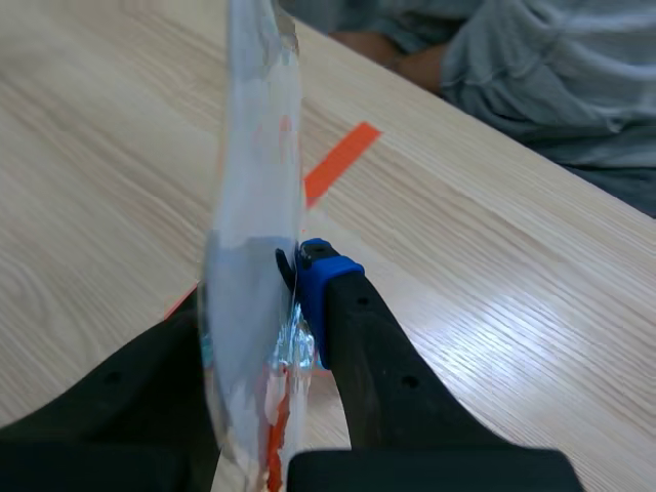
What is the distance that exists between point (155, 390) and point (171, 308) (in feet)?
0.64

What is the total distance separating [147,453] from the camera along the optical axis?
4.7 centimetres

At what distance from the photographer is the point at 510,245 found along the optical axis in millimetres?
282

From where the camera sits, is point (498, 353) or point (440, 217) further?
point (440, 217)

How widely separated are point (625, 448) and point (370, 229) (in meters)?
0.20

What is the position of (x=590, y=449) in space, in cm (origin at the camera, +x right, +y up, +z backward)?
(14.7, -11.7, -22.6)

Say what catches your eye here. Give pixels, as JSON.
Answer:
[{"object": "upright leaf card", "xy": [251, 174]}]

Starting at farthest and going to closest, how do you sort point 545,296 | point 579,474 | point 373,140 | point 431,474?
point 373,140 > point 545,296 > point 579,474 > point 431,474

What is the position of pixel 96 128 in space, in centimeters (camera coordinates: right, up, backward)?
(-18.5, 9.1, -30.9)

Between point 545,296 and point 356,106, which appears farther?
point 356,106

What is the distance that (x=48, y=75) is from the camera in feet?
1.09

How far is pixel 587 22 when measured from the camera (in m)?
0.38

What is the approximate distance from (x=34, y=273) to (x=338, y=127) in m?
0.24

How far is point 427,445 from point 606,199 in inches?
12.72

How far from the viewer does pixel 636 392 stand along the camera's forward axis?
242mm

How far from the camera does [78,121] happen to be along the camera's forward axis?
1.023ft

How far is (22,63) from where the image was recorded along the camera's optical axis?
0.34m

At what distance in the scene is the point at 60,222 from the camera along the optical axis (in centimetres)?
27.2
